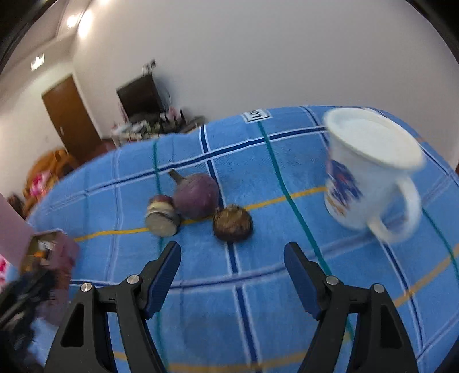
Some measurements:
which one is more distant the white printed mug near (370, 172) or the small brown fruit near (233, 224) the small brown fruit
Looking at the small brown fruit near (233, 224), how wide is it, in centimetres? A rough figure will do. 4 centimeters
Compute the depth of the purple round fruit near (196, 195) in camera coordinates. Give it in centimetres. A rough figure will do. 18 centimeters
